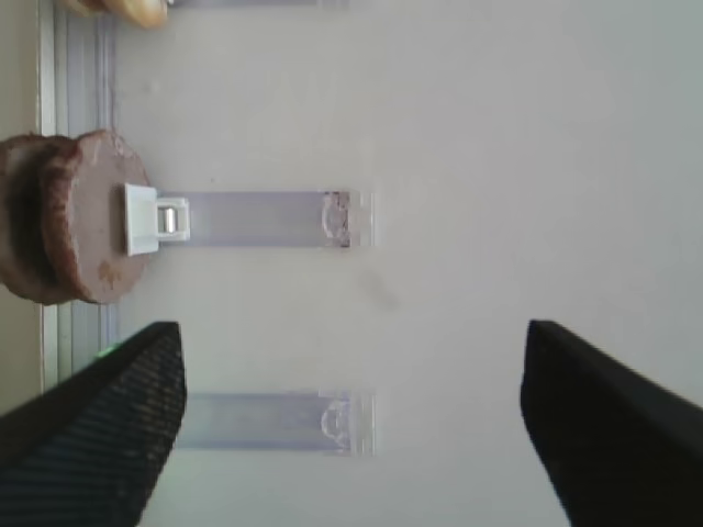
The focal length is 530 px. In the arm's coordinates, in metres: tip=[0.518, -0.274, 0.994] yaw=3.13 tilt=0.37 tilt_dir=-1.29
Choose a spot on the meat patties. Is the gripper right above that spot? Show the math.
Meat patties: pixel (77, 220)
Spot straight below the gripper: (387, 276)
Offset right in the picture ≈ -0.142 m
Offset up in the picture ≈ 0.031 m
Picture right, in the arm's axes = (cos(yaw), sin(yaw)) = (cos(3.13), sin(3.13)) = (-1.000, 0.012)
Picture up, in the arm's axes = (-sin(yaw), cos(yaw)) = (-0.012, -1.000)
Move = offset right × picture right + offset up × picture up = -0.142 × (-1.000, 0.012) + 0.031 × (-0.012, -1.000) = (0.142, -0.033) m
Goal = tip + move = (0.518, -0.274) + (0.142, -0.033) = (0.660, -0.307) m
Distance to move = √(0.142² + (-0.033)²) = 0.146 m
Lined up (within 0.02 m)? 0.146 ≥ 0.02, so no
